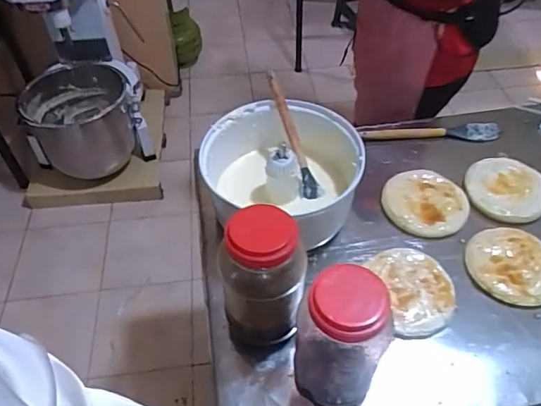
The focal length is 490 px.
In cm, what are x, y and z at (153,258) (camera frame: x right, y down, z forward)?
(-43.6, 20.7, 183.1)

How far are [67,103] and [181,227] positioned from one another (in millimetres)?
751

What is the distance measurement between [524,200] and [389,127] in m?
0.307

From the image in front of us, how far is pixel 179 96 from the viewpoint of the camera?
255.7 centimetres

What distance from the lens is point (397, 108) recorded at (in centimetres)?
128.9

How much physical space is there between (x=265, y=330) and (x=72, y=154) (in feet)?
4.868

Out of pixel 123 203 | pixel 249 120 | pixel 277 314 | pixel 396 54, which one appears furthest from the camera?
pixel 123 203

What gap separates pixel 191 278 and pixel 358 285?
1271mm

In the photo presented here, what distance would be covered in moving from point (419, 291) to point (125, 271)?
1.314 m

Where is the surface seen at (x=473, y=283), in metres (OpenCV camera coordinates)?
(0.342, 0.136, 0.812)

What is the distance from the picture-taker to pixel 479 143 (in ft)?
3.424

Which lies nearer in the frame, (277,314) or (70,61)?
(277,314)

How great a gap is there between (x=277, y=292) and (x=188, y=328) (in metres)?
1.077

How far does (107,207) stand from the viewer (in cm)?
198.3

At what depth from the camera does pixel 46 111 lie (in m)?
2.031

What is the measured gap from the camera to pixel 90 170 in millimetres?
1928

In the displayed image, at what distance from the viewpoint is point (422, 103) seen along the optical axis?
1.264 meters

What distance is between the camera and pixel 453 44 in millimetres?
1134

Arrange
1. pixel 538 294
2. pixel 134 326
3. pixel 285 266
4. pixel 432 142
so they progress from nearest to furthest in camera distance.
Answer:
pixel 285 266, pixel 538 294, pixel 432 142, pixel 134 326

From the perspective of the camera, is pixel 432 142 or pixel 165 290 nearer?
pixel 432 142

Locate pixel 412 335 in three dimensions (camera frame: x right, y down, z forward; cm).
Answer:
(21.4, 20.0, 73.0)

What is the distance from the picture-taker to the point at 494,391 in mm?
688

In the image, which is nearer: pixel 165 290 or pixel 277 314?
pixel 277 314
